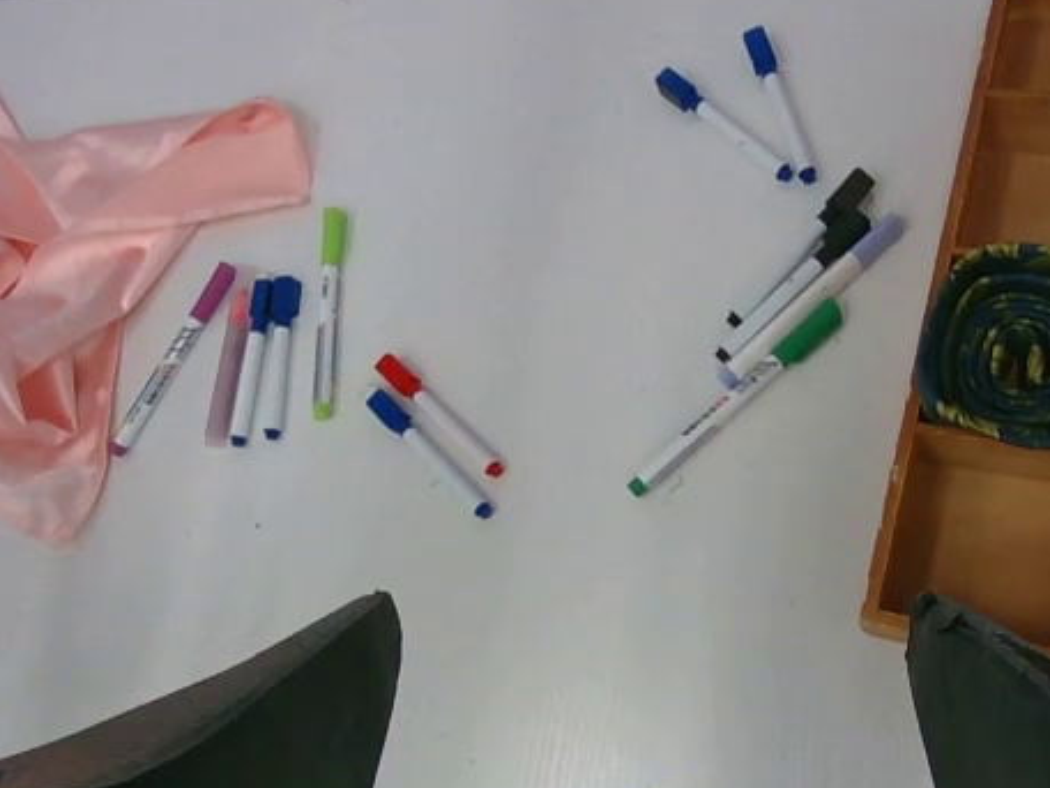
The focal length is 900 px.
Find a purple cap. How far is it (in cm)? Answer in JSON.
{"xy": [224, 277], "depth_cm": 57.2}
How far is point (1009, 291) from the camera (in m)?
0.393
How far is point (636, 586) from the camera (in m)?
0.453
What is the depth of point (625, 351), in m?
0.488
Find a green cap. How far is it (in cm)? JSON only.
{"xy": [827, 316], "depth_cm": 45.2}
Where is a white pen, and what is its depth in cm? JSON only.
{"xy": [756, 40], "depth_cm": 50.4}
